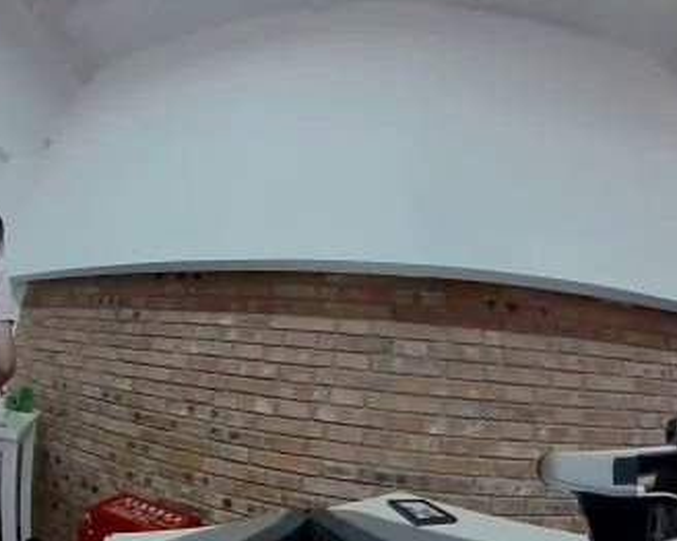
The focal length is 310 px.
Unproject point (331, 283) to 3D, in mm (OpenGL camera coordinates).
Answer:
(-24, -45, -1086)

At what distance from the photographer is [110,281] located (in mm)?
1223

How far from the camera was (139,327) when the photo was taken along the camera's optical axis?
110.6 cm

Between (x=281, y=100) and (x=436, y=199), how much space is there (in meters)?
0.797

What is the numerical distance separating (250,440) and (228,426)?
0.316ft

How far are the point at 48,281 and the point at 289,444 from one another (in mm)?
1581

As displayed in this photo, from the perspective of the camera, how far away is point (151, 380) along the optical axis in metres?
1.003

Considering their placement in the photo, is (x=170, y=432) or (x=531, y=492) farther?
(x=170, y=432)

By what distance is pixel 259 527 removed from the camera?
0.246ft

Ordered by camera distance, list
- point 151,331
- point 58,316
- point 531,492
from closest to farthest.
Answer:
point 531,492 → point 151,331 → point 58,316

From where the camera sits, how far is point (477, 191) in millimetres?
1026

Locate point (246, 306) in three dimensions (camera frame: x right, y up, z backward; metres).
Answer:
(-0.329, -0.123, -1.086)

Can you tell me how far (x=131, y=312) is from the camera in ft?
3.740

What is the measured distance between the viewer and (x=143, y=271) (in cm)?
113.0

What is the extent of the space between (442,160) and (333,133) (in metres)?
0.409

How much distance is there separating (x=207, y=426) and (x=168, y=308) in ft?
1.638

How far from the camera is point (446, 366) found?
3.053ft

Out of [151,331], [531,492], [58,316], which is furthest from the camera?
[58,316]

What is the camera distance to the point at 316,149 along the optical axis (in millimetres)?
1163

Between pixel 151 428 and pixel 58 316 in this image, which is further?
pixel 58 316

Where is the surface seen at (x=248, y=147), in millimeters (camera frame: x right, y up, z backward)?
(-343, 499, -1218)

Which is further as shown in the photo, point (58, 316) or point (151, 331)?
point (58, 316)

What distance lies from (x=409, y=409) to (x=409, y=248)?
0.491m
